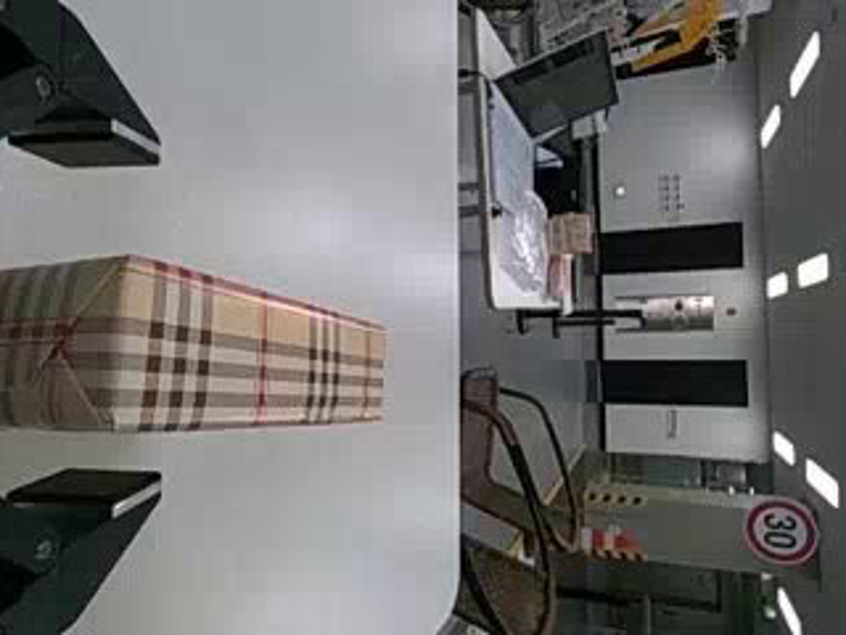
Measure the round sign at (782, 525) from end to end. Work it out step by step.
Physical size ≈ 45.7 cm
Edge pixels: (782, 501), (782, 564)
Size in pixels = 564 - 501 = 63 px
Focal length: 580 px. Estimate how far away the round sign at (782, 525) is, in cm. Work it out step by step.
Depth = focal length · physical size / size in pixels = 580 · 45.7 / 63 = 420.7 cm
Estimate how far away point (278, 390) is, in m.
0.135
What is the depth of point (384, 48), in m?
0.462
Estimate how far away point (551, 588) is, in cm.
141.0
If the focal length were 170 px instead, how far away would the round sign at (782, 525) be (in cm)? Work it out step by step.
Depth = focal length · physical size / size in pixels = 170 · 45.7 / 63 = 123.3 cm
